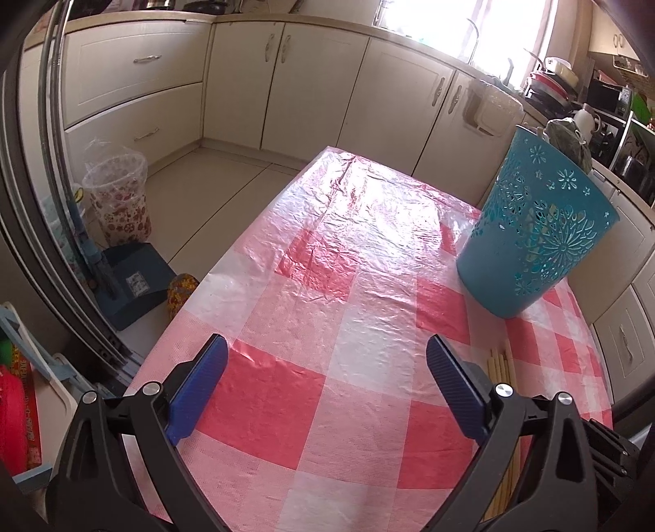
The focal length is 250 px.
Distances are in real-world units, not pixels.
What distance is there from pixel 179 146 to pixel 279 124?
52.1cm

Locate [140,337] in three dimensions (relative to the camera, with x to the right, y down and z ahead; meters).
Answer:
(-0.460, 0.178, 0.482)

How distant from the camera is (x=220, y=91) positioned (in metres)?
0.94

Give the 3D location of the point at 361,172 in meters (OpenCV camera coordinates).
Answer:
(0.047, -0.124, 0.318)

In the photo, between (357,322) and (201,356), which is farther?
(357,322)

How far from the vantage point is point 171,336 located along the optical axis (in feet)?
0.38

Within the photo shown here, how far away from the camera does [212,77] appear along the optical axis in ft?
2.91

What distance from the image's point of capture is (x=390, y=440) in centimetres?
11.0

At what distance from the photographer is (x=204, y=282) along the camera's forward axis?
14.6 centimetres

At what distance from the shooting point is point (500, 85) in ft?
2.08

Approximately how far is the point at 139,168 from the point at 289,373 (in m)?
0.72

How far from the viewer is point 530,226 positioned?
146 millimetres

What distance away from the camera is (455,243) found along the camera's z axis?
10.66 inches

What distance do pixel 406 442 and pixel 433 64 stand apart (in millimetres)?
1140

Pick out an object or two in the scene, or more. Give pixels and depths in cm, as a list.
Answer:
- blue dustpan (131, 282): 55.3 cm
- cloth (327, 266): 18.9 cm
- floral waste bin (119, 196): 49.4 cm
- basket (536, 228): 14.2 cm

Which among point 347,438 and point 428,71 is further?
point 428,71

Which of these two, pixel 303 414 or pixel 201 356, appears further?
pixel 303 414

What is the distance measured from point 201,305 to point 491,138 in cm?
119.0
